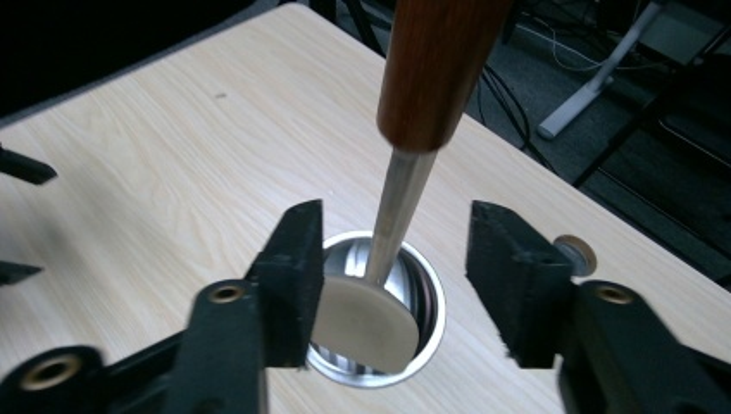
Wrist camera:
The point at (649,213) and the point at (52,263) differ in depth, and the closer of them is the point at (52,263).
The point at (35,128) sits 42.4cm from the camera.
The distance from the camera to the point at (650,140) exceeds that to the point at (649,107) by 48.3cm.
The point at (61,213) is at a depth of 37.3cm.
